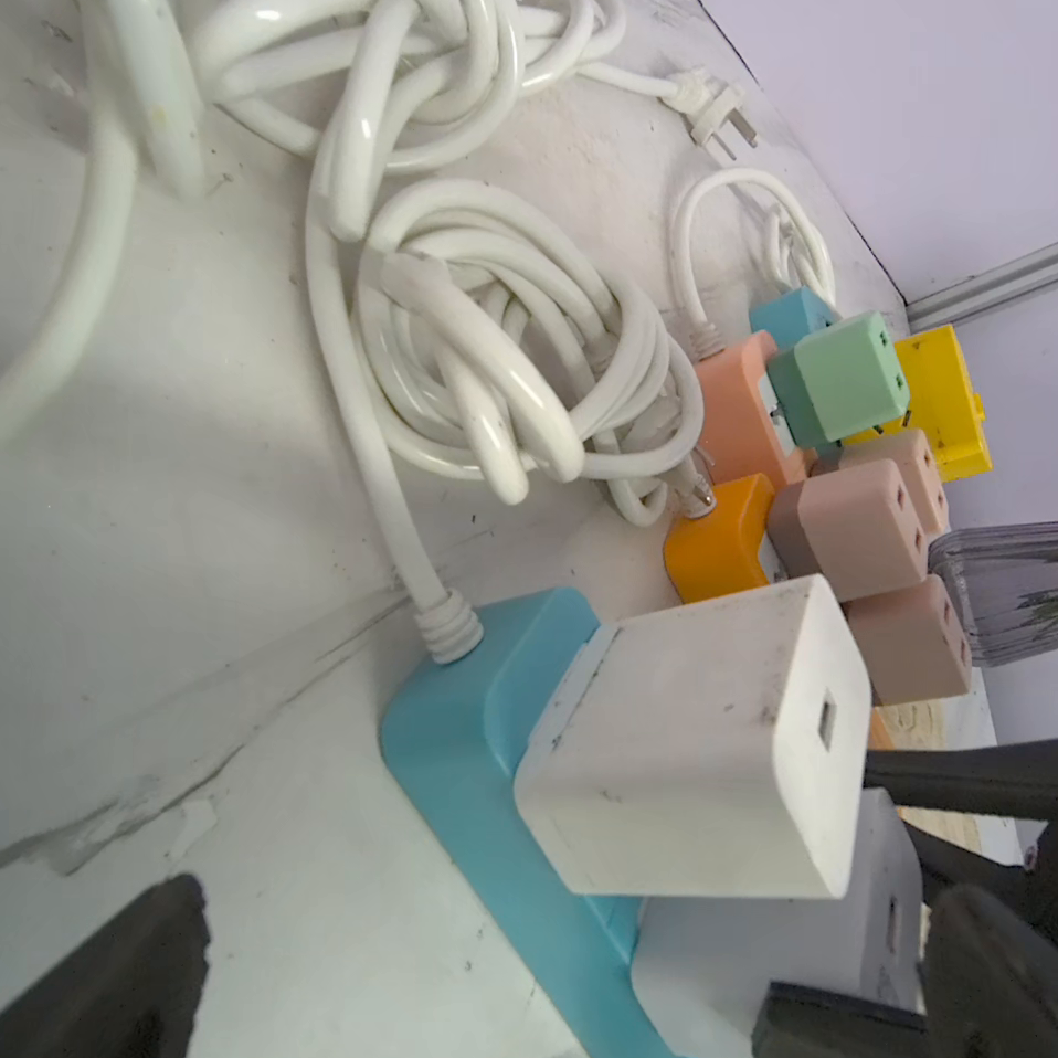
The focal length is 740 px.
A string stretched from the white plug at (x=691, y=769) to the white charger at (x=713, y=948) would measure 53 mm.
